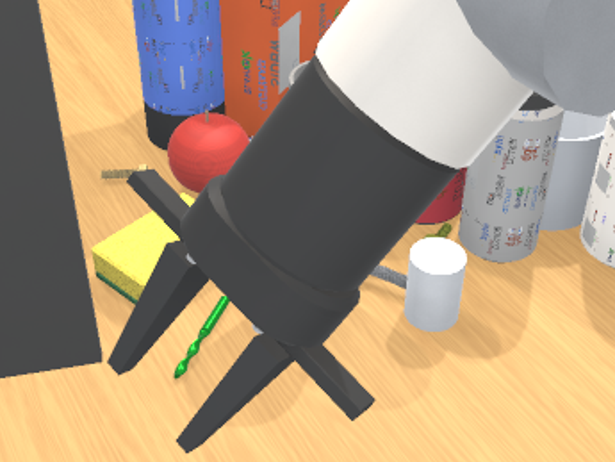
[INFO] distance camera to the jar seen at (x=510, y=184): 664 millimetres
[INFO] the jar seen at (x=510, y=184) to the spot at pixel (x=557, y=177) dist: 70 millimetres
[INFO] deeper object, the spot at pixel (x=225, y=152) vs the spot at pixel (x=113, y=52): the spot at pixel (x=113, y=52)
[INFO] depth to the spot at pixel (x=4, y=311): 498 millimetres
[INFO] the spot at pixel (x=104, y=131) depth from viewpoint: 853 millimetres
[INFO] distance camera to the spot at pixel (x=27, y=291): 493 millimetres
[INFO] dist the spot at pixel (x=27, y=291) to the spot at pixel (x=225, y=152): 278 millimetres
